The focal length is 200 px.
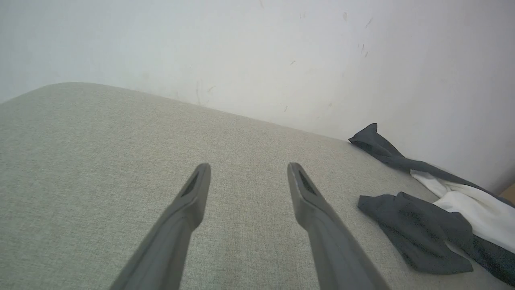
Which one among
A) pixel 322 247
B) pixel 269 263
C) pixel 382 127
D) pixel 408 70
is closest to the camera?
pixel 322 247

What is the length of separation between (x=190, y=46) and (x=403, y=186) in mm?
560

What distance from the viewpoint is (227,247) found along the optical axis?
18.8cm

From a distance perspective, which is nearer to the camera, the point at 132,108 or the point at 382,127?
the point at 132,108

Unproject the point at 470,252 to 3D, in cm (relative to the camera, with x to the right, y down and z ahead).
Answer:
(30.2, 15.9, 25.8)

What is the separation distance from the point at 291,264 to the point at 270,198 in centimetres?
7.4

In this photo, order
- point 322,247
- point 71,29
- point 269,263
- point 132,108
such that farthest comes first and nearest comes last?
point 71,29, point 132,108, point 269,263, point 322,247

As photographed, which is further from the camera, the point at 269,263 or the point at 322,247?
the point at 269,263

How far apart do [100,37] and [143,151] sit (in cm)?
42.7

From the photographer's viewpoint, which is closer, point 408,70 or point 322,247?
point 322,247

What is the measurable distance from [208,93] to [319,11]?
13.81 inches

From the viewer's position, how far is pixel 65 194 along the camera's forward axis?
0.188 m

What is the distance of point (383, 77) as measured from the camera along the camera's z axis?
0.551 m

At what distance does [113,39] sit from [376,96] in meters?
0.736

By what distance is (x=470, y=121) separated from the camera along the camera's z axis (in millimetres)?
641

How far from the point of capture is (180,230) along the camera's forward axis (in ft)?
0.222

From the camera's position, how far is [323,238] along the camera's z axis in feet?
0.208

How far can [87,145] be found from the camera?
0.243 meters

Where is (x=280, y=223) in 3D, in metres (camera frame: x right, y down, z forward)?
(0.027, 0.093, 0.223)

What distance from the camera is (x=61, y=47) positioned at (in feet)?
1.602

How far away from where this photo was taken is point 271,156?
1.049 ft

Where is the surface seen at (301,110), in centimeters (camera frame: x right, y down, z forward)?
(13.8, -8.8, 60.9)

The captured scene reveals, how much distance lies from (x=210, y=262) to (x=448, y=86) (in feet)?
2.559
